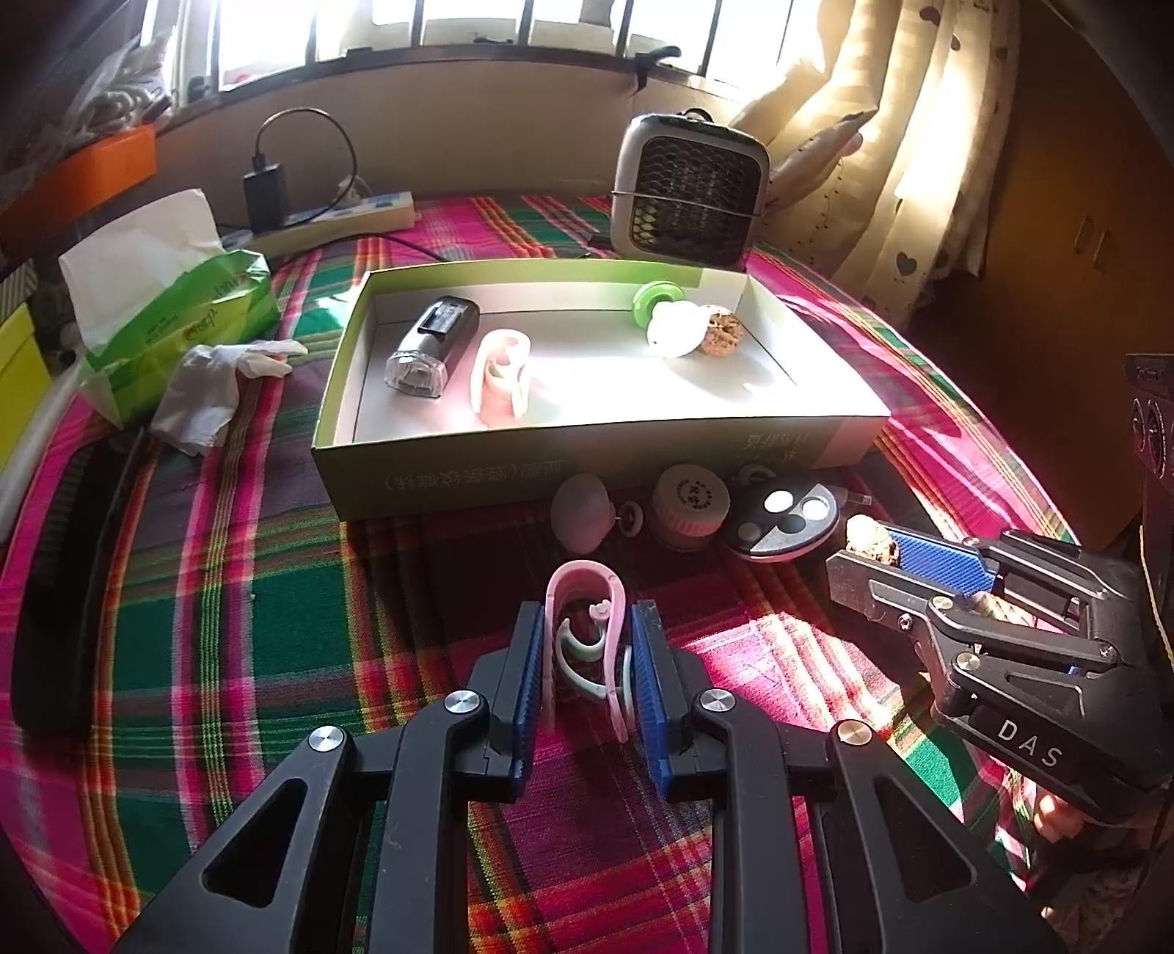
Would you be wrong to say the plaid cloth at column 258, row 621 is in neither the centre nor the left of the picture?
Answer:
yes
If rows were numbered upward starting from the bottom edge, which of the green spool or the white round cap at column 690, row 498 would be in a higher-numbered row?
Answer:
the green spool
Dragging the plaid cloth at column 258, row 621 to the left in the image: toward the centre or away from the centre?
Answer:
away from the centre
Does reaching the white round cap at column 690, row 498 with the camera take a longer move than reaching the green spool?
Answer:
no
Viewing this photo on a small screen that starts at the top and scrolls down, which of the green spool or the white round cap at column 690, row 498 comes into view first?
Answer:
the green spool
